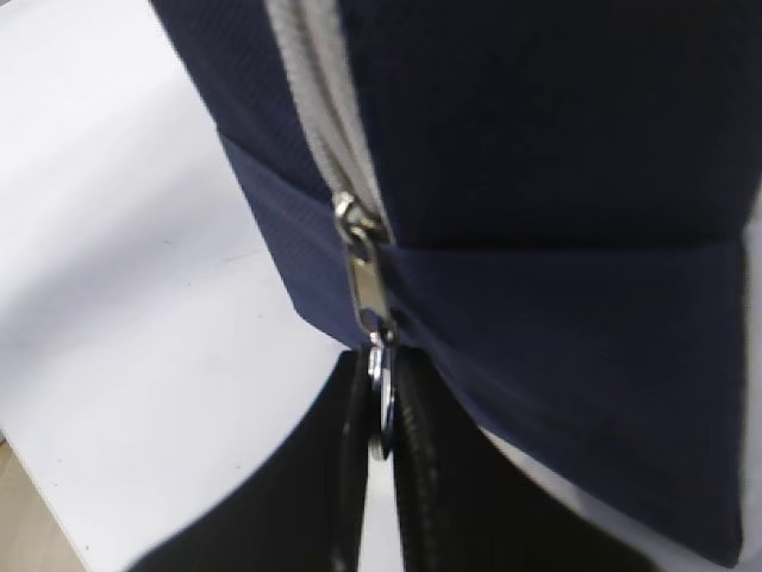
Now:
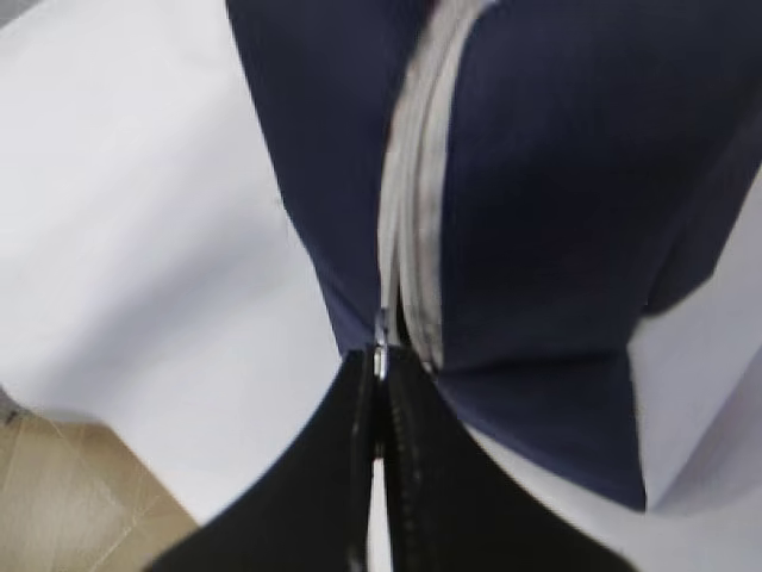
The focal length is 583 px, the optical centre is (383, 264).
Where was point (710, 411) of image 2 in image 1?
out of view
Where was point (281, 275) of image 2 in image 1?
[247, 247]
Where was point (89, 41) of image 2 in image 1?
[78, 16]
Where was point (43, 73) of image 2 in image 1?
[23, 48]
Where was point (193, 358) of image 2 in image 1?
[123, 345]
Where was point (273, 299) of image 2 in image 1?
[233, 275]
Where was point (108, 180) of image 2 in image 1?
[66, 147]
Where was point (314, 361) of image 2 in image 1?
[276, 351]
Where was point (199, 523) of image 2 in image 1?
[88, 569]
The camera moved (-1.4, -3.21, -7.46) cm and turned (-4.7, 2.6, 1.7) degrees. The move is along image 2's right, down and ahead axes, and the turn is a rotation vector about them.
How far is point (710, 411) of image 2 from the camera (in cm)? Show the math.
Same point in image 1: out of view, so can't triangulate
Estimated depth ≈ 23.6 cm
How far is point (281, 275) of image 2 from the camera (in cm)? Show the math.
Same point in image 1: (247, 247)
Lens distortion: small
Without the rotation = (247, 247) rotated by (4.7, -2.6, -1.7) degrees = (217, 203)
Shift in y = 203 − 275 = -72 px
Pixels from centre = 203 − 264 = -61 px
Depth = (focal length × move down − pixels from centre × move ahead) / shift = (583 × (-3.21) − (-61) × (-7.46)) / (-72) = (-1871.43 − 455.06) / (-72) = -2326.49 / (-72) = 32.3 cm
